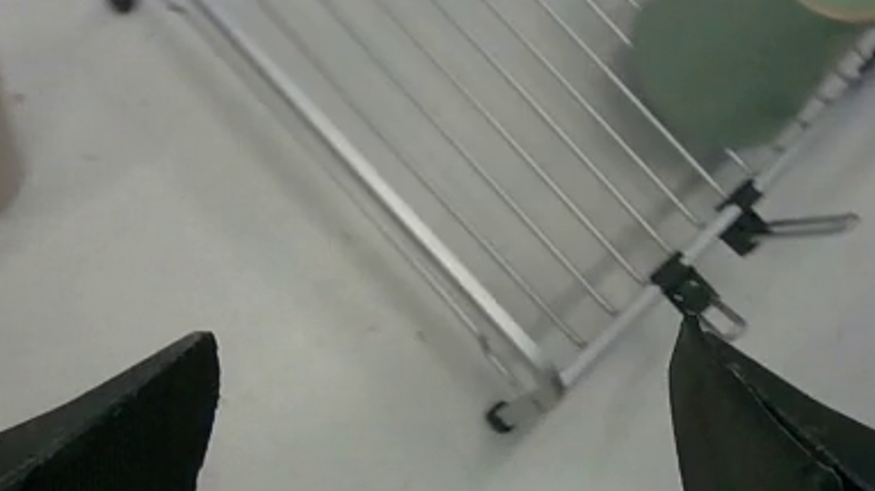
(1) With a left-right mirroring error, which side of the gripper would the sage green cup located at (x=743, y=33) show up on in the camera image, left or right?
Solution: left
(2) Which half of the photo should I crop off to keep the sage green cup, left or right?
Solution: left
